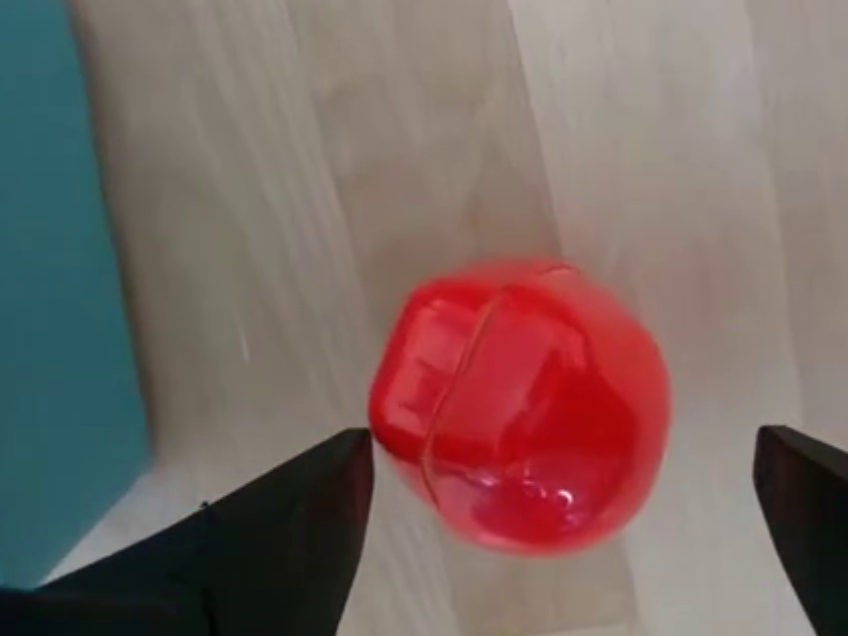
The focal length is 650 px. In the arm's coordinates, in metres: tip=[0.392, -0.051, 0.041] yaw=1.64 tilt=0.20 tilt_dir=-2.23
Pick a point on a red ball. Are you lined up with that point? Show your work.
Red ball: at (520, 408)
Going straight down, the gripper lands at: (563, 451)
Offset right in the picture ≈ -0.006 m
Offset up in the picture ≈ 0.010 m
Picture right, in the arm's axes = (cos(yaw), sin(yaw)) = (cos(1.64), sin(1.64)) = (-0.069, 0.998)
Picture up, in the arm's axes = (-sin(yaw), cos(yaw)) = (-0.998, -0.069)
Move = offset right × picture right + offset up × picture up = -0.006 × (-0.069, 0.998) + 0.010 × (-0.998, -0.069) = (-0.010, -0.007) m
Target = tip + move = (0.392, -0.051) + (-0.010, -0.007) = (0.382, -0.058) m
Distance to move = √((-0.010)² + (-0.007)²) = 0.012 m
Lined up (within 0.02 m)? 0.012 < 0.02, so yes
